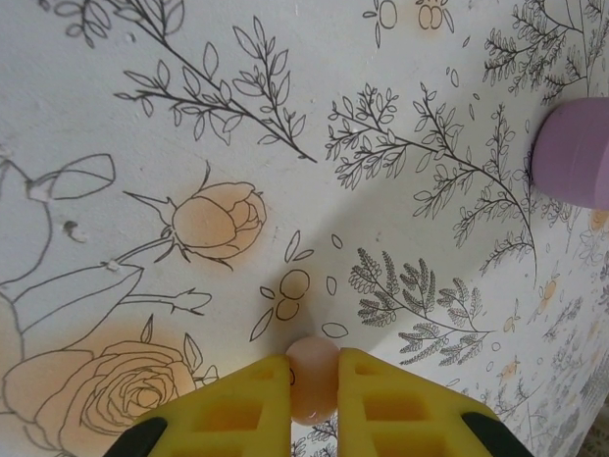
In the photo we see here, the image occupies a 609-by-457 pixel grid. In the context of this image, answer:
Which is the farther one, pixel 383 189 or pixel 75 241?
pixel 383 189

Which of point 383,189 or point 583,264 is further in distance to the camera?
point 583,264

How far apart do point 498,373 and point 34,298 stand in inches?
8.20

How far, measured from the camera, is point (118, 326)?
0.069 m

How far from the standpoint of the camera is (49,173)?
2.19 inches

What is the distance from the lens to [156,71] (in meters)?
0.060

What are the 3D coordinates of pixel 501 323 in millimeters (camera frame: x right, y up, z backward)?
(92, -44, -178)

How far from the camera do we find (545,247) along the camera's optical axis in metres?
0.182

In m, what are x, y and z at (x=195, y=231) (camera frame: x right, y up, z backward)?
(-0.021, -0.001, -0.072)

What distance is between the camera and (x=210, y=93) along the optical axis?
0.066 meters

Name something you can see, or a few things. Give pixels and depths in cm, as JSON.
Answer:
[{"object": "tiny glossy pale pink earbud", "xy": [313, 378], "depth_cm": 8.7}, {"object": "lilac rounded case", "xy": [580, 155], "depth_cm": 12.8}]

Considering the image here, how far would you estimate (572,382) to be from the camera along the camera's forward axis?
308mm

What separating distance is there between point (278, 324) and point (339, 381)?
0.022m

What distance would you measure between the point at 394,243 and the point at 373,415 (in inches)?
2.00

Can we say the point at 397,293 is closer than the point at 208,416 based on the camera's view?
No

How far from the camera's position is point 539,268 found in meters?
0.186

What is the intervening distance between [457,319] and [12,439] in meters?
0.138

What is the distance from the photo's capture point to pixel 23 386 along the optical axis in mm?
63
